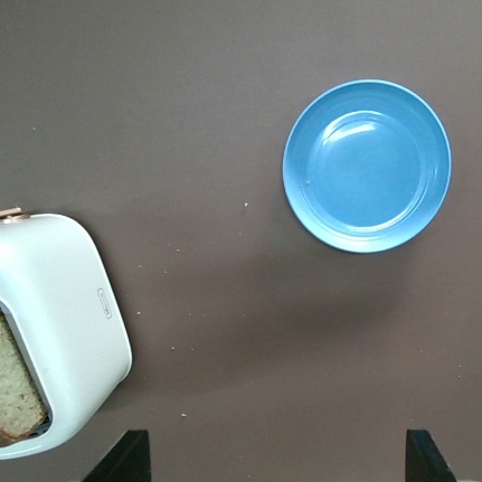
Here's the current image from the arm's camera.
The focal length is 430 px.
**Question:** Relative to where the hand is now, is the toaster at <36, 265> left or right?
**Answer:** left

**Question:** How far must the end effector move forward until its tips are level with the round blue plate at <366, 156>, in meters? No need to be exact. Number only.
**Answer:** 0.37

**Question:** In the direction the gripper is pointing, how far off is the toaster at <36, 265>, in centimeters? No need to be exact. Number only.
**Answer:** 25

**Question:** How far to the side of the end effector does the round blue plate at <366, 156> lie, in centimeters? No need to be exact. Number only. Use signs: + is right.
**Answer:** 8

